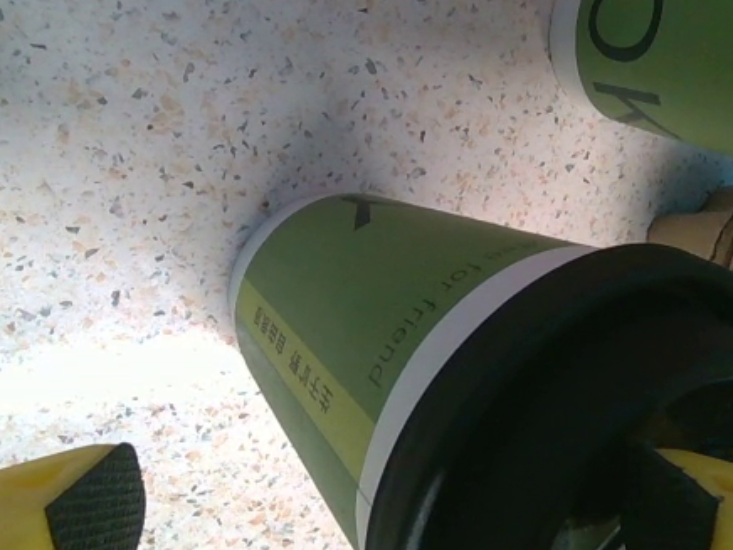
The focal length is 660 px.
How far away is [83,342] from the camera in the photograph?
17.4 cm

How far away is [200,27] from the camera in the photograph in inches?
6.40

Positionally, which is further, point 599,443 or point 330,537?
point 330,537

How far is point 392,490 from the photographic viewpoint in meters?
0.096

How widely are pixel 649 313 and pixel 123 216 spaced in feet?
0.419

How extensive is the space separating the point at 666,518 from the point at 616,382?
0.71 inches

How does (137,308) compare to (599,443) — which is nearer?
(599,443)

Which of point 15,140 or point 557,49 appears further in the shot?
point 557,49

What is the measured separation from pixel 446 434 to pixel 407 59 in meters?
0.136

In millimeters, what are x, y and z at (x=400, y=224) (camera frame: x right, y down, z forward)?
(8, -11, 143)

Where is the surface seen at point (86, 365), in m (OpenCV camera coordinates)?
(-0.075, 0.024, 0.176)

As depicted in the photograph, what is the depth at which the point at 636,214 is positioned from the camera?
10.93 inches

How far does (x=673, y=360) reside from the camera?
0.304 feet

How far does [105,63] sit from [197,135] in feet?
0.094

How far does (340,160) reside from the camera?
196mm

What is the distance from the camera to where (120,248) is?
6.72 inches

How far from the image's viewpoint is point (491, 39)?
8.27 inches

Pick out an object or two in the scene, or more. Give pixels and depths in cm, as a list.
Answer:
- cup [390, 325]: 11.3 cm
- lid [575, 409]: 9.0 cm
